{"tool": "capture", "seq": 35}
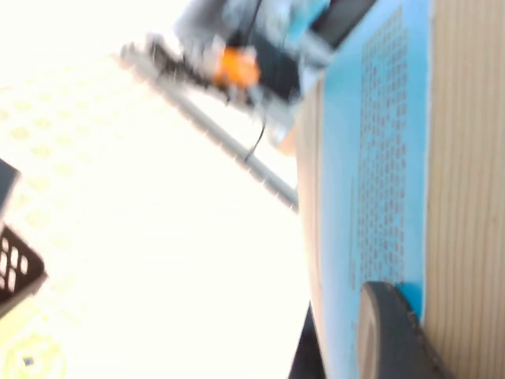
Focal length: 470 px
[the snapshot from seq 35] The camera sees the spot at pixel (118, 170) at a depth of 818 mm.
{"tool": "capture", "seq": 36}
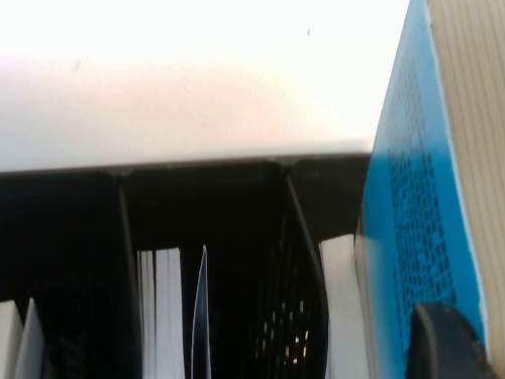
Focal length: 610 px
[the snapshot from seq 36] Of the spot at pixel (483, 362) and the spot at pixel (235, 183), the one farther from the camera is the spot at pixel (235, 183).
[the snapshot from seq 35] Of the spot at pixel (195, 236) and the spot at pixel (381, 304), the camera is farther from the spot at pixel (195, 236).
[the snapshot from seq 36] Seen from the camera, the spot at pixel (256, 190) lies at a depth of 309 mm.
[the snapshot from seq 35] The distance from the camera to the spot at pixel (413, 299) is 119 mm.
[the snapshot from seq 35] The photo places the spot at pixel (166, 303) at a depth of 684 mm.
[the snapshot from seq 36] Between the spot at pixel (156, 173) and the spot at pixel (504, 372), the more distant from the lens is the spot at pixel (156, 173).
